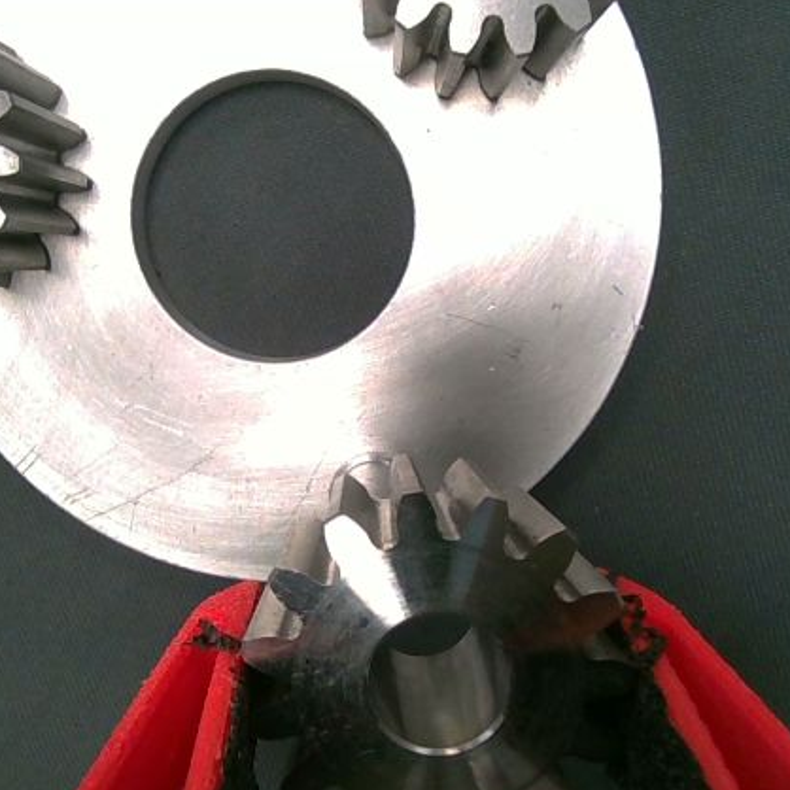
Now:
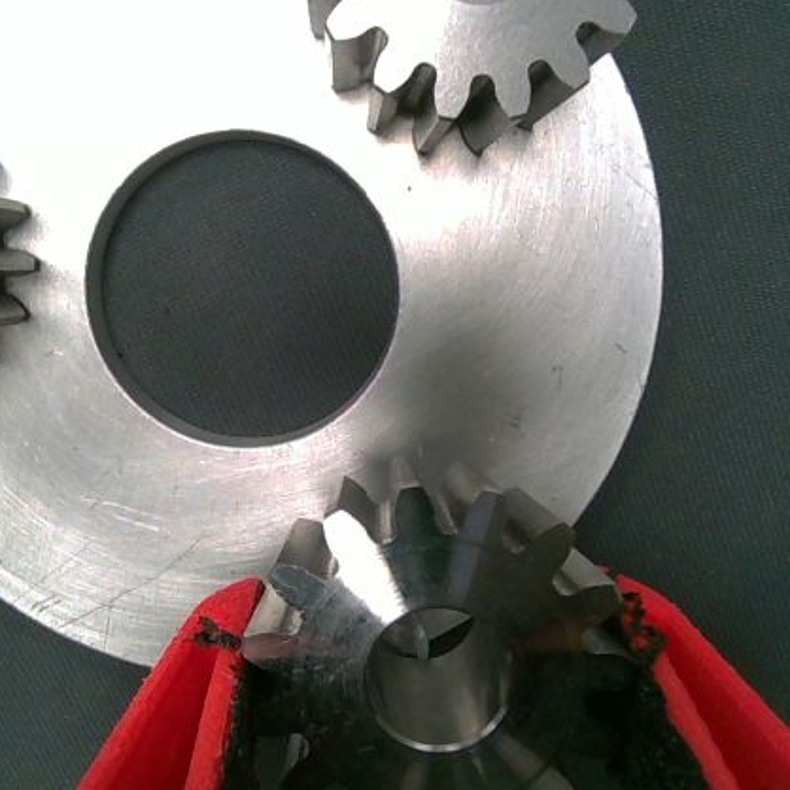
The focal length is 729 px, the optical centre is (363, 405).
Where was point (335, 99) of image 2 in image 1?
[366, 45]
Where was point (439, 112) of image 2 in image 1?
[452, 49]
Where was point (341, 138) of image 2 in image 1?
[369, 82]
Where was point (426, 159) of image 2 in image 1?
[446, 104]
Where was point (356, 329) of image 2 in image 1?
[373, 261]
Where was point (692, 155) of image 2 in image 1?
[696, 115]
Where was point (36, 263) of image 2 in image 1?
[89, 182]
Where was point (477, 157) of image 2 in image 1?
[492, 104]
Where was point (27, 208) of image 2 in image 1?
[83, 132]
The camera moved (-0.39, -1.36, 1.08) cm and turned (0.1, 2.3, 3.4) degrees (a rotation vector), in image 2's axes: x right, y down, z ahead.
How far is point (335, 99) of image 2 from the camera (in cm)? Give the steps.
In image 1: (366, 45)
Lens distortion: small
With the camera's turn undone = (366, 45) rotated by (-0.1, -2.3, -3.4) degrees = (315, 47)
Parallax in y = 47 - 99 = -52 px
Pixels from centre = 47 - 405 = -358 px
Depth = (focal length * move down - pixels from centre * move ahead) / parallax = (729 * (-1.36) - (-358) * 1.08) / (-52) = (-991.44 - (-386.64)) / (-52) = -604.8 / (-52) = 11.6 cm
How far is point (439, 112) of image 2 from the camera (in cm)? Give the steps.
In image 1: (452, 49)
Lens distortion: small
With the camera's turn undone = (452, 49) rotated by (-0.1, -2.3, -3.4) degrees = (401, 48)
Parallax in y = 48 - 112 = -64 px
Pixels from centre = 48 - 405 = -357 px
Depth = (focal length * move down - pixels from centre * move ahead) / parallax = (729 * (-1.36) - (-357) * 1.08) / (-64) = (-991.44 - (-385.56)) / (-64) = -605.88 / (-64) = 9.5 cm
